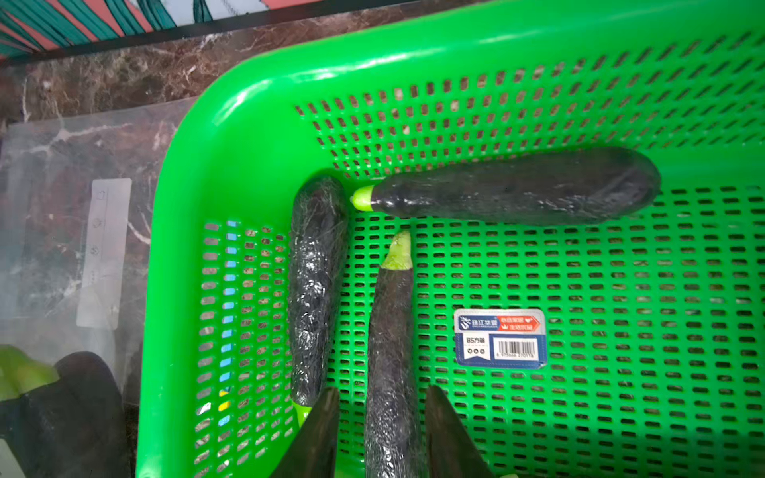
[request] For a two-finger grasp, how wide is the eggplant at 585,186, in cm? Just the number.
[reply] 3.4
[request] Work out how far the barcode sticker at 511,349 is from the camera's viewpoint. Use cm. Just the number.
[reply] 17.3
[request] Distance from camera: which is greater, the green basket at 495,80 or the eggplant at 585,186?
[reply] eggplant
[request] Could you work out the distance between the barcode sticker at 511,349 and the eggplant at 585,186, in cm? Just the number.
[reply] 10.0
